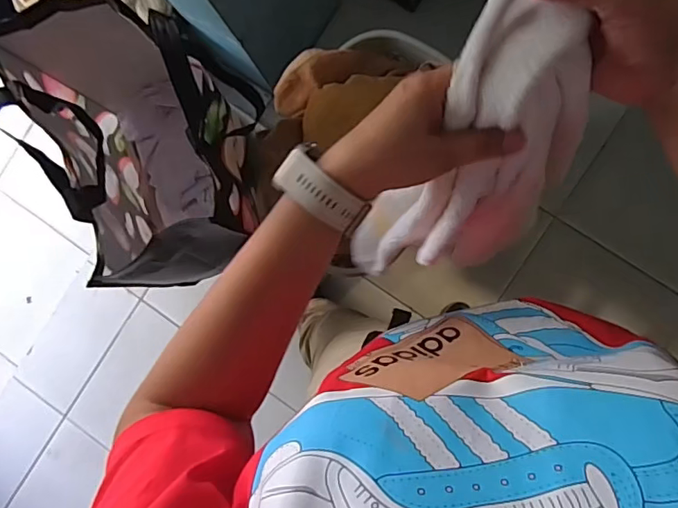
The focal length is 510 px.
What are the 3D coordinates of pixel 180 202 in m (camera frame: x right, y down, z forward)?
(-0.301, -0.097, 0.978)

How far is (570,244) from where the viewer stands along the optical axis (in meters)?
1.271

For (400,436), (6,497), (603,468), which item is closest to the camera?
(603,468)

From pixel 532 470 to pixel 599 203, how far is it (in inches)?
46.04

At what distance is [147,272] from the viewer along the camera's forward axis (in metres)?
0.720

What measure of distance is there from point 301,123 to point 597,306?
87.3cm

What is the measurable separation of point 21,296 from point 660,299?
1.735 metres

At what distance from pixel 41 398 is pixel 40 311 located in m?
0.248

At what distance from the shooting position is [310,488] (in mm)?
228

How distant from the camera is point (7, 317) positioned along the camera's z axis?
152.9cm

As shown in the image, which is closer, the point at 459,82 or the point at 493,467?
the point at 493,467

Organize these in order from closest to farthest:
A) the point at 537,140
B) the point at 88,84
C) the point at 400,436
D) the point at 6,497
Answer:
the point at 400,436, the point at 537,140, the point at 88,84, the point at 6,497

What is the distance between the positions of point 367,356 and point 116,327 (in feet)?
4.500

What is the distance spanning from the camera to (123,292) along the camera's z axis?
4.922 ft

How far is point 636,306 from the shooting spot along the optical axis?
4.048 feet

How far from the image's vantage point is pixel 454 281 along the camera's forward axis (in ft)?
4.290

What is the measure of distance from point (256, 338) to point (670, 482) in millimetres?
260

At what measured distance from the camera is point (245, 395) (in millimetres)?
384

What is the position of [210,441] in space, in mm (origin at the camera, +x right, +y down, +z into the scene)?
(-80, 117, 315)

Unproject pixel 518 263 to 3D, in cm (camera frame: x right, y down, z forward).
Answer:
(45.9, 2.6, 128.3)

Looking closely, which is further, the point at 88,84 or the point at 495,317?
the point at 88,84

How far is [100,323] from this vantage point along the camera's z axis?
1.487m

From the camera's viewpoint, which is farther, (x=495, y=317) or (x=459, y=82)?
(x=495, y=317)
